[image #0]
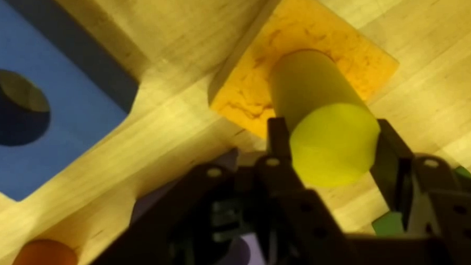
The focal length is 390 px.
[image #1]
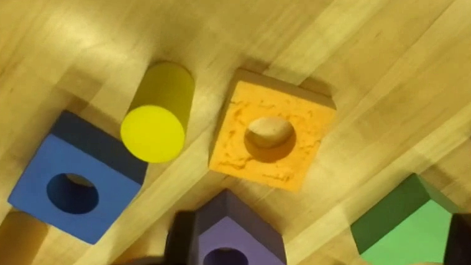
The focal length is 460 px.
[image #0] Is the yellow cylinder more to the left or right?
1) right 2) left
1
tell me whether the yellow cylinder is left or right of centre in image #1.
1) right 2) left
2
